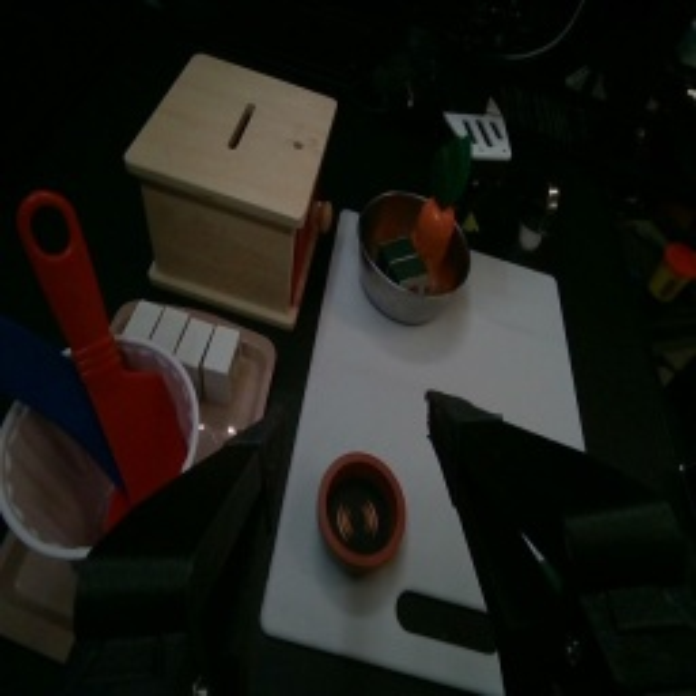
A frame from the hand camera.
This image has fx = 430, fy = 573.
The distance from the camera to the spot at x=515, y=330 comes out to 39.0 cm.
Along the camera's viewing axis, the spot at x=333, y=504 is 28.1 cm out.
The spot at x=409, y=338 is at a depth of 36.6 cm.
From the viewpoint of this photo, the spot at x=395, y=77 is 48.8 cm away.
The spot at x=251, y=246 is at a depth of 31.3 cm.
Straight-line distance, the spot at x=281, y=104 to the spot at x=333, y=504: 23.6 cm.
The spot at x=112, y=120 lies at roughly 42.4 cm from the camera.
